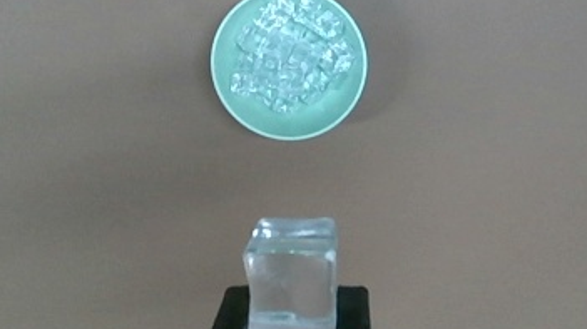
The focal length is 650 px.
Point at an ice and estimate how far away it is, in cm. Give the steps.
Pixel: (291, 251)
Opposite edges: (250, 283), (336, 283)
Size in the image = 336 - 250 = 86 px
True size ≈ 2.3 cm
Distance from the camera = focal length × true size / size in the image = 650 × 2.3 / 86 = 17.4 cm
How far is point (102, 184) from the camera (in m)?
0.636
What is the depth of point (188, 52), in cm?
61.0
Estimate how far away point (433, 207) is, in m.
0.639
